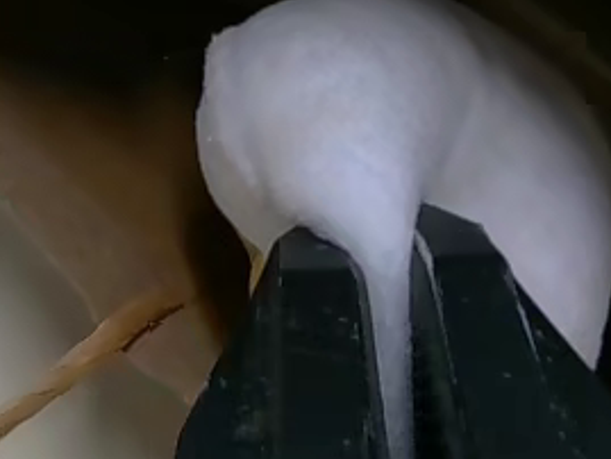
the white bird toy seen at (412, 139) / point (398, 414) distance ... 3 cm
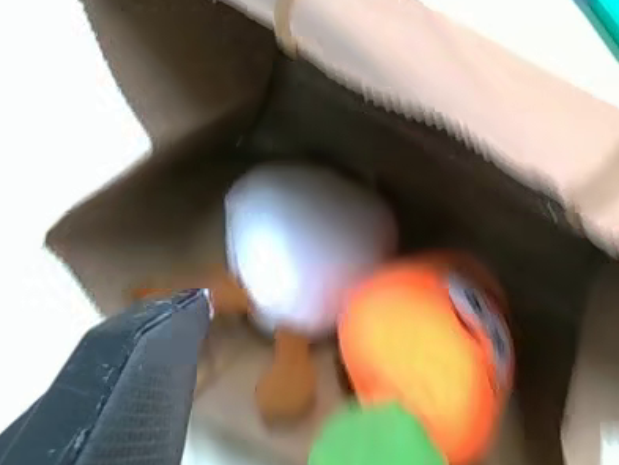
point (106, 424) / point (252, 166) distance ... 19 cm
